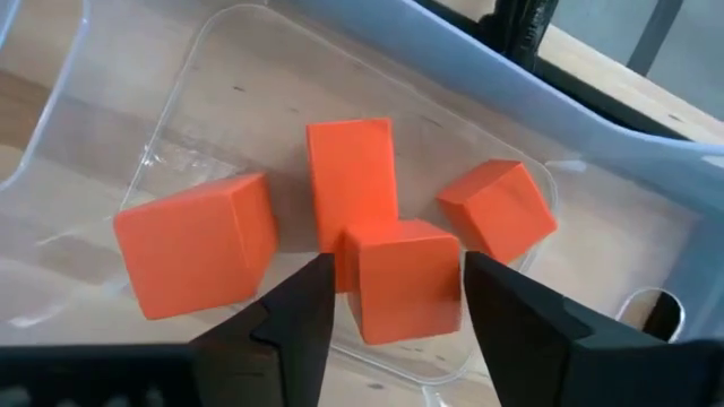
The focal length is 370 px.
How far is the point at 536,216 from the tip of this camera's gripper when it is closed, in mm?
63

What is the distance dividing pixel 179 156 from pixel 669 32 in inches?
8.98

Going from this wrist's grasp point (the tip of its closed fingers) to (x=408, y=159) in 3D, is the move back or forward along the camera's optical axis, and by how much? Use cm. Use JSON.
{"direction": "forward", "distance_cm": 5.4}

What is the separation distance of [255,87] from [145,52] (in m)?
0.045

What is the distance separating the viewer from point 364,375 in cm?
17.5

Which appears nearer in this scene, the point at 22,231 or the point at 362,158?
the point at 362,158

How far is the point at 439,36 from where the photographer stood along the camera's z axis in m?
0.110

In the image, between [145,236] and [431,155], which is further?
[431,155]

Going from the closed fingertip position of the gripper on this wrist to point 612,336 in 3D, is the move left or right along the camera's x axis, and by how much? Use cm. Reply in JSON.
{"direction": "right", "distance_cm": 2.9}

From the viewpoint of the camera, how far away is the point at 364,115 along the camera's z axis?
158 mm

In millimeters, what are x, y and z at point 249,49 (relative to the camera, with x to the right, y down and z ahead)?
(-49, -64, 149)

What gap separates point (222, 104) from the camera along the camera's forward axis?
0.496ft

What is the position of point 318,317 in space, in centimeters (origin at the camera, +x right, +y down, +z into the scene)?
(-1.1, 2.5, 8.2)

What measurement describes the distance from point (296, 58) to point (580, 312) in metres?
0.136

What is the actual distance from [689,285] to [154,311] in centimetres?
23.6

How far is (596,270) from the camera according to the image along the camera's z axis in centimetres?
18.2

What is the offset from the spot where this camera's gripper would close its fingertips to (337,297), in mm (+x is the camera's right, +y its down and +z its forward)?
(-25, 25, 59)

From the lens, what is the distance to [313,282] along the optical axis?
0.278 ft

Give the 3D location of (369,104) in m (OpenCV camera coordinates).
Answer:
(0.000, -0.043, 0.158)

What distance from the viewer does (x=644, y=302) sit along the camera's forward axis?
0.620 ft

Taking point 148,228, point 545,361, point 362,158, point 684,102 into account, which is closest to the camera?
point 545,361

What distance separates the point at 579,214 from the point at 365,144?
0.119 meters

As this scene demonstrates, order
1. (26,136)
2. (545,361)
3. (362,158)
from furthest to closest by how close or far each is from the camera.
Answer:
(26,136), (362,158), (545,361)

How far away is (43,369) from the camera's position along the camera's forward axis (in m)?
0.035

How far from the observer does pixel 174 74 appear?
148 millimetres

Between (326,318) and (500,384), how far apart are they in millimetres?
43
